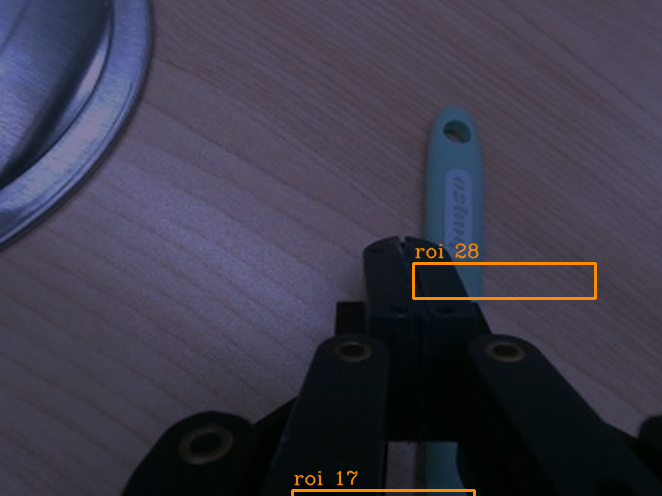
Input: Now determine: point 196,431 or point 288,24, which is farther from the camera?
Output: point 288,24
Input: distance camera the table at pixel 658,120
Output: 13.6 cm
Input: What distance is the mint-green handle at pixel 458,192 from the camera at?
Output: 11.7 cm
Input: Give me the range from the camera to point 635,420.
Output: 10.8 cm
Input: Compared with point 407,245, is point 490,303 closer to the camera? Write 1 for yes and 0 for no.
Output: 0
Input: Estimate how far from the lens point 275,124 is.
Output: 12.4 cm
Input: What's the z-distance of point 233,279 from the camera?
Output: 11.1 cm
